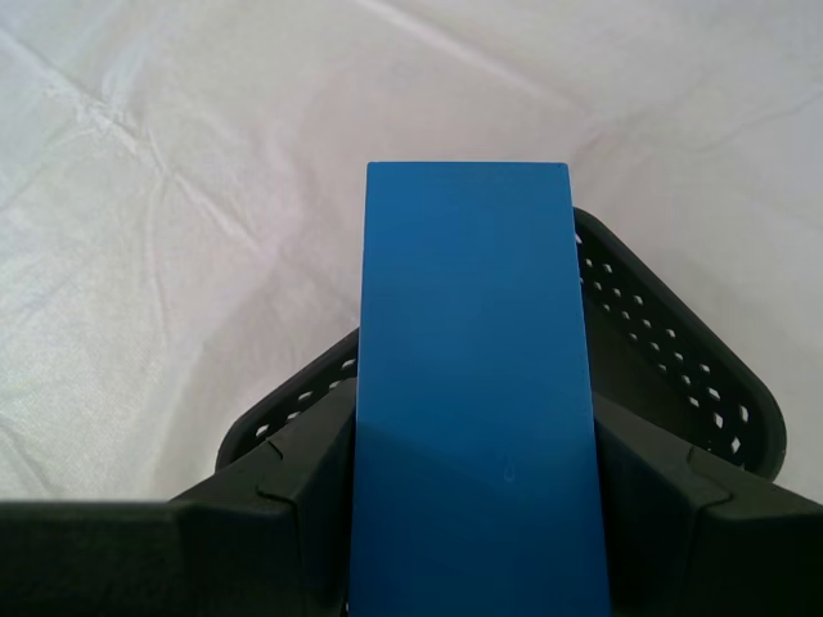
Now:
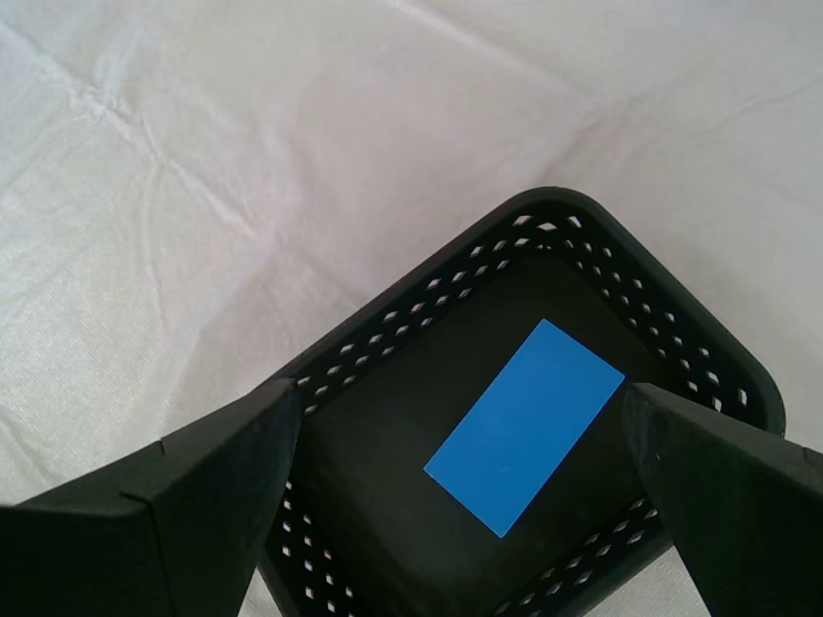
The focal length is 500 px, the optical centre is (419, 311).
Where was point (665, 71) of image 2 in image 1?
[664, 88]
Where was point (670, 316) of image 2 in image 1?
[671, 332]
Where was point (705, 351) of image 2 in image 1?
[705, 367]
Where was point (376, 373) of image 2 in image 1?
hidden
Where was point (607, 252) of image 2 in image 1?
[607, 268]
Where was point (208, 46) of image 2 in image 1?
[214, 62]
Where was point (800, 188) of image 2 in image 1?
[799, 204]
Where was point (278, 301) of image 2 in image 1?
[280, 314]
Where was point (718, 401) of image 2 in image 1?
[719, 417]
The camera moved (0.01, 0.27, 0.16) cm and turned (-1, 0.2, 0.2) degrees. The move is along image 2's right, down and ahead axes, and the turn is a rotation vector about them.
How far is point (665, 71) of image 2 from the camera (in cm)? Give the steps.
Same point in image 1: (664, 88)
Lens distortion: small
Corrected for the turn = (664, 88) rotated by (1, -0.2, -0.2) degrees = (663, 77)
Shift in y = 77 - 71 = 6 px, too small to triangulate
Estimated depth: about 27.5 cm
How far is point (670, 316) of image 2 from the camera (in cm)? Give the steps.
Same point in image 1: (671, 332)
Lens distortion: small
Corrected for the turn = (671, 332) rotated by (1, -0.2, -0.2) degrees = (669, 322)
Shift in y = 322 - 316 = 6 px, too small to triangulate
Estimated depth: about 21.0 cm
